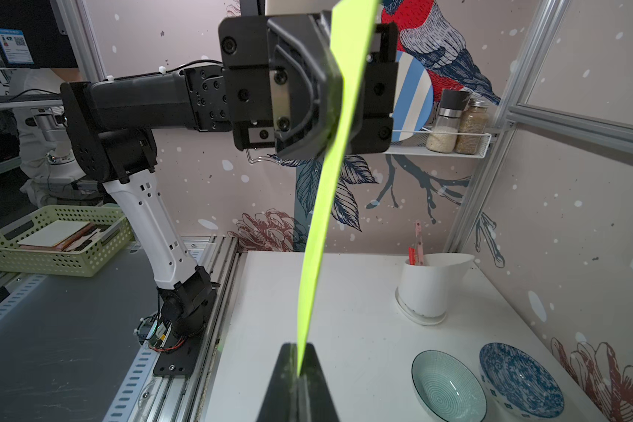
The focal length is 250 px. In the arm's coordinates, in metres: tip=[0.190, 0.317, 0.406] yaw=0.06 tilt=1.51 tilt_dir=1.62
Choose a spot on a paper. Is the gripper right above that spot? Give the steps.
Paper: pixel (347, 56)
Going straight down, the gripper lands at: (297, 355)
Error right in the picture ≈ 0.006 m
Error up in the picture ≈ 0.026 m
Picture right, in the arm's axes = (cos(yaw), sin(yaw)) = (cos(0.06), sin(0.06)) = (0.998, 0.060)
Picture up, in the arm's axes = (-sin(yaw), cos(yaw)) = (-0.060, 0.998)
Move = error right × picture right + error up × picture up = 0.006 × (0.998, 0.060) + 0.026 × (-0.060, 0.998) = (0.004, 0.026) m
Goal = tip + move = (0.190, 0.317) + (0.004, 0.026) = (0.194, 0.343) m
Distance to move = √(0.004² + 0.026²) = 0.026 m
Lined up (within 0.02 m)? 0.026 ≥ 0.02, so no
